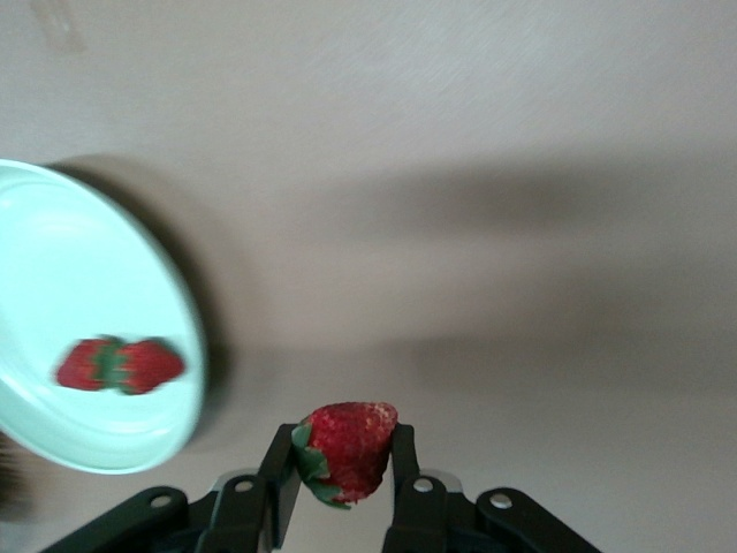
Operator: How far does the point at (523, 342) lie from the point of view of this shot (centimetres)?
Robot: around 21.2 centimetres
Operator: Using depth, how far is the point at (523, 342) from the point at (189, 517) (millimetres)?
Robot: around 158 millimetres
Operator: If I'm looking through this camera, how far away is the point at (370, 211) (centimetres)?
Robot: around 21.0 centimetres
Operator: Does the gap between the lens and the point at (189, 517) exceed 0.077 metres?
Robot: yes
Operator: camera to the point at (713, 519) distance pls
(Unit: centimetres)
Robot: around 21.8 centimetres
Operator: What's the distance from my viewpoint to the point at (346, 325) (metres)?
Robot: around 0.234 metres
